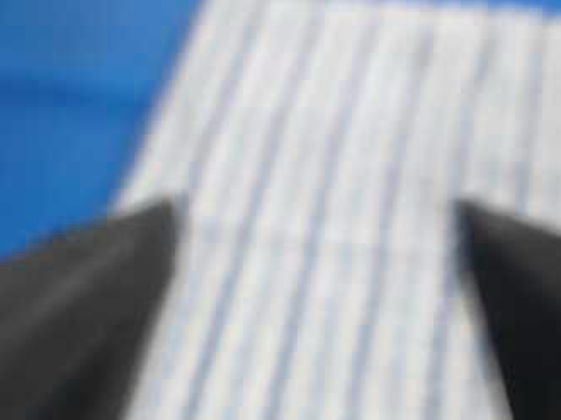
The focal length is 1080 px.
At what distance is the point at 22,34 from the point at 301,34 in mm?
125

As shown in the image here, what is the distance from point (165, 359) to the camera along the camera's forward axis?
37.5cm

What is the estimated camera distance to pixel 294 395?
367 mm

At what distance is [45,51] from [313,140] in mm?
129

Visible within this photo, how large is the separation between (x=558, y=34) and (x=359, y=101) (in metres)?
0.104

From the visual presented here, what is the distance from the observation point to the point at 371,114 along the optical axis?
1.498 ft

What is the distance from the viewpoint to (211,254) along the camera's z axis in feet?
1.336

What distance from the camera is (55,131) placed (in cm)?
44.6

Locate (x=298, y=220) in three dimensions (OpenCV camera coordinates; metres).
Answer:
(0.007, 0.004, 0.420)

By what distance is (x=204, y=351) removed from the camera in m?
0.378

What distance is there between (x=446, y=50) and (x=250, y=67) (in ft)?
0.290

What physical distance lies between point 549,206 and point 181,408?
0.167 metres

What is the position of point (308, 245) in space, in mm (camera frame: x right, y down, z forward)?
(11, 14, 412)

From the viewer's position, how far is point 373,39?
487mm

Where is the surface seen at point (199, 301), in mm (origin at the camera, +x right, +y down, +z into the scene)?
(-29, 33, 392)

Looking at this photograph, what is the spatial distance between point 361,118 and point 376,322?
0.339 ft

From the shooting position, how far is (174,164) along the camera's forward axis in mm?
436

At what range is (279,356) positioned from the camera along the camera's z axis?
1.237 feet
